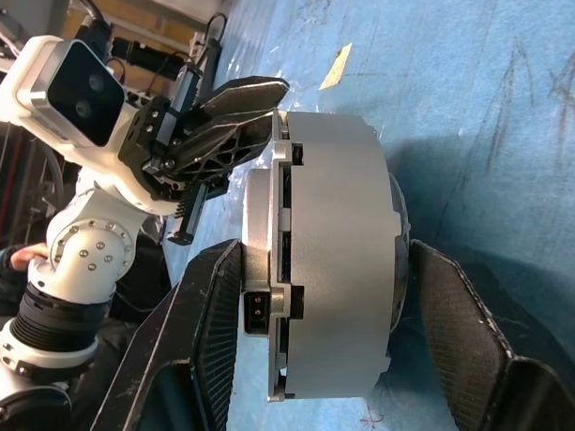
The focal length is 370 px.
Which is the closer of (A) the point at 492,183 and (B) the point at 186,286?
(B) the point at 186,286

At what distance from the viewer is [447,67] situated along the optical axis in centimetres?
13.5

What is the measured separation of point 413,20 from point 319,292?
13.7 centimetres

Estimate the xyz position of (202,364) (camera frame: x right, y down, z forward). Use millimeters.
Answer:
(-15, 26, 64)

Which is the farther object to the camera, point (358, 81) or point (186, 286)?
point (358, 81)

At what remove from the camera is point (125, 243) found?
26.4 cm

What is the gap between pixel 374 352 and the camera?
9.6 cm

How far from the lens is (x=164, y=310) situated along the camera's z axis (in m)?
0.071

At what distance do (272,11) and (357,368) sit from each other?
0.418 meters

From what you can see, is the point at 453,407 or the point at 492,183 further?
the point at 492,183

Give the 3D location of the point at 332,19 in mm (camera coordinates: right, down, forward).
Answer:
(31, -133, 250)

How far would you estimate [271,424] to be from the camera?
0.590ft

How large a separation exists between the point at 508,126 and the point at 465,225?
1.23 inches

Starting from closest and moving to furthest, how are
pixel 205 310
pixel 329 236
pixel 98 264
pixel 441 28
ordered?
pixel 205 310
pixel 329 236
pixel 441 28
pixel 98 264

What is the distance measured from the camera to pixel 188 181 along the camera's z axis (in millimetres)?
208

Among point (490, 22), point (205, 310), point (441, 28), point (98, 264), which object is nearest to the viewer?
point (205, 310)

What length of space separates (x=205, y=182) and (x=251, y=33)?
0.355 m

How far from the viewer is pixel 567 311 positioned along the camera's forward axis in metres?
0.079

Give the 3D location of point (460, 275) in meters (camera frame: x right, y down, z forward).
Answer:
(0.037, 0.013, 0.079)

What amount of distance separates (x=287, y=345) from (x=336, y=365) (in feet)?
0.047

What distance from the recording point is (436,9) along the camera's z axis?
150 millimetres

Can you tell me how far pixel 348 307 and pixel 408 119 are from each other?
9.1 centimetres

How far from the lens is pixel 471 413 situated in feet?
0.227
